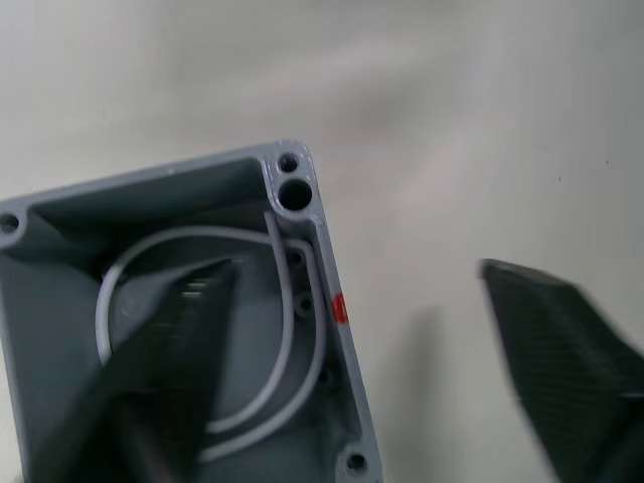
Give the depth of the surface at (393, 243) relative to the camera.
=> Around 124 millimetres.
Give the depth of the surface at (278, 167) relative to the camera.
=> Around 85 millimetres.
Give the depth of the surface at (280, 160) relative to the camera.
=> Around 86 millimetres.
